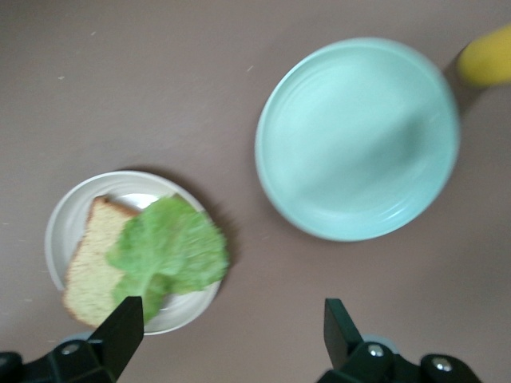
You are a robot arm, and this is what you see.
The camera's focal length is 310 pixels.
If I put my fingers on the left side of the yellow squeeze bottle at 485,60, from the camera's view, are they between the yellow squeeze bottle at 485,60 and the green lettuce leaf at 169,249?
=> Yes.
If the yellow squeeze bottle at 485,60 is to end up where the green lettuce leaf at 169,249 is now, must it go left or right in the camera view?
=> Left.
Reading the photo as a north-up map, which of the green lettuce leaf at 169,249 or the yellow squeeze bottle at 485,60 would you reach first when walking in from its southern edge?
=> The green lettuce leaf.
